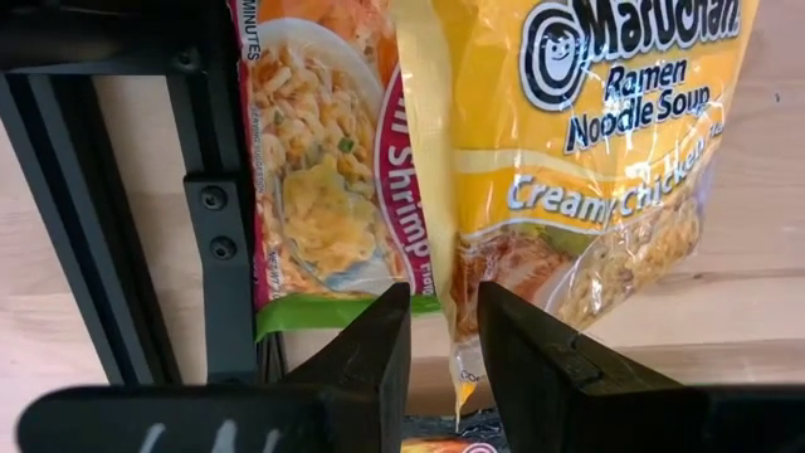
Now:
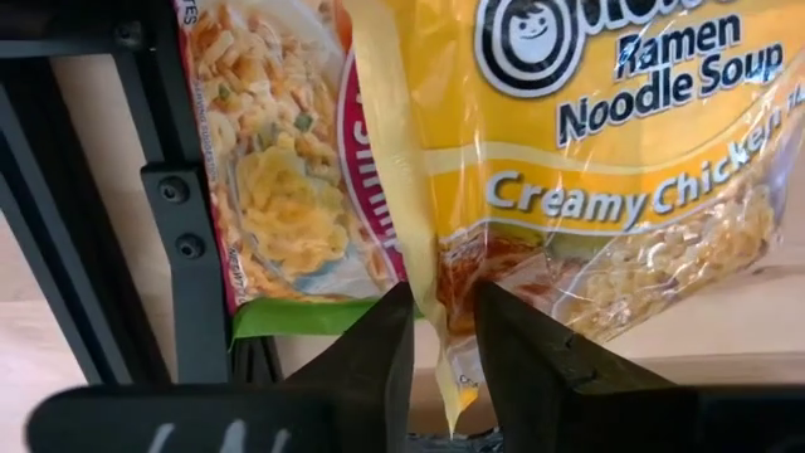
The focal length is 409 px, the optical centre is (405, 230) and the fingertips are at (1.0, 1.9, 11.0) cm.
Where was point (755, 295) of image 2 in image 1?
[693, 295]
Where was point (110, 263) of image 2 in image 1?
[134, 260]
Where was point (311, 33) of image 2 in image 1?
[357, 71]
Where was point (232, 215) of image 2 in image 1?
[275, 223]
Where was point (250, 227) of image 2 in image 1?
[291, 233]
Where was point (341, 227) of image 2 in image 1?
[370, 233]
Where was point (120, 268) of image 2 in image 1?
[141, 265]
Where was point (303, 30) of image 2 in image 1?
[351, 69]
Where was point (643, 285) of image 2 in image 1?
[610, 278]
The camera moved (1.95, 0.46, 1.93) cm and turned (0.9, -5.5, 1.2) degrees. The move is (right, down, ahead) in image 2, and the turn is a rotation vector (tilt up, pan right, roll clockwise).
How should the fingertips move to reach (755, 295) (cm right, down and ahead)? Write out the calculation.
Match in image 1: (693, 295)
Lens distortion: small
Without the rotation = (693, 295) rotated by (-0.9, 5.5, -1.2) degrees = (759, 300)
Shift in y = 300 - 295 = 5 px, too small to triangulate
Depth by eye ≈ 17.6 cm
Right of the camera ≈ 15.3 cm
Down from the camera ≈ 2.8 cm
Offset = (right, down, depth) - fingertips = (15.3, 2.8, 17.6) - (1.0, 1.9, 11.0) = (14.3, 0.9, 6.6) cm
Is that point where the fingertips would close? no
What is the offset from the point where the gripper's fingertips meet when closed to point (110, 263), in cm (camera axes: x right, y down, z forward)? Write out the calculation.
Match in image 1: (134, 260)
Lens distortion: small
Without the rotation = (134, 260) rotated by (-0.9, 5.5, -1.2) degrees = (188, 270)
Shift in x = 188 - 110 = 78 px
Pixels from centre = 188 - 405 = -217 px
Depth = (focal length * move right - pixels from centre * move ahead) / shift = (409 * 1.95 - (-217) * 1.93) / 78 = (797.55 - (-418.81)) / 78 = 1216.36 / 78 = 15.6 cm
Right of the camera ≈ -11.4 cm
Down from the camera ≈ 1.3 cm
Offset = (right, down, depth) - fingertips = (-11.4, 1.3, 15.6) - (1.0, 1.9, 11.0) = (-12.4, -0.6, 4.6) cm
Is that point where the fingertips would close? no
